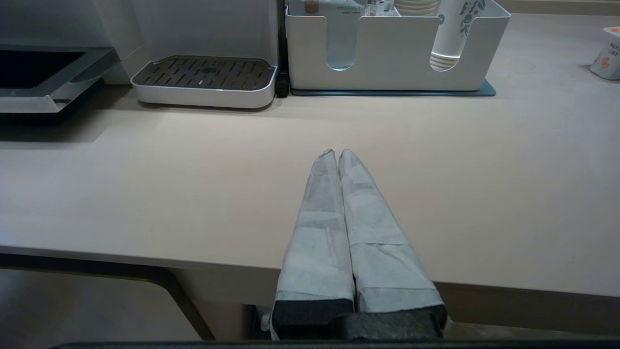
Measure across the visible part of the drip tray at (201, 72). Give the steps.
True size ~ 18.5 cm
Edges: (141, 70), (271, 75)
Size in the image = sqrt((271 - 141)**2 + (75 - 70)**2) = 130 px
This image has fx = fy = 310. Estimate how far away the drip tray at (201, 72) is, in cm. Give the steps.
Distance = focal length * true size / size in the image = 310 * 18.5 / 130 = 44.1 cm
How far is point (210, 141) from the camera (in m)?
0.375
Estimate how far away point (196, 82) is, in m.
0.417
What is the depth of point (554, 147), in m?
0.373
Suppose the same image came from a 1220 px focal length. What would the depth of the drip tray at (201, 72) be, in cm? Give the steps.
Distance = focal length * true size / size in the image = 1220 * 18.5 / 130 = 173.6 cm
